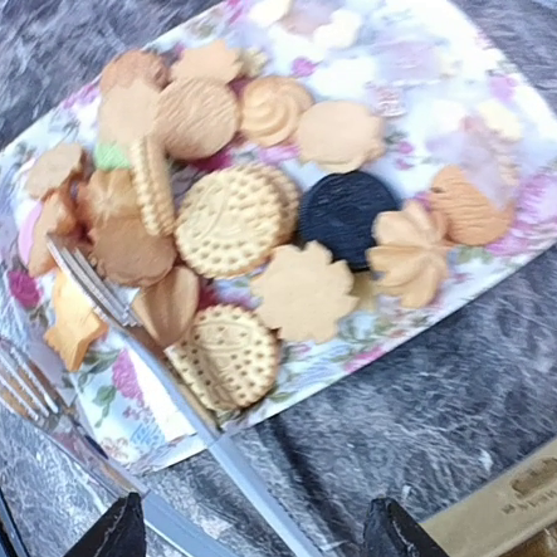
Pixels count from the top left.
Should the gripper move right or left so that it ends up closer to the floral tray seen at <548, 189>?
right
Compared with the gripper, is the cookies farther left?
yes
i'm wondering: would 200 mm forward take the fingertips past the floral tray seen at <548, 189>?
yes
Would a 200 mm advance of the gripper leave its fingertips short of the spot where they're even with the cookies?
no
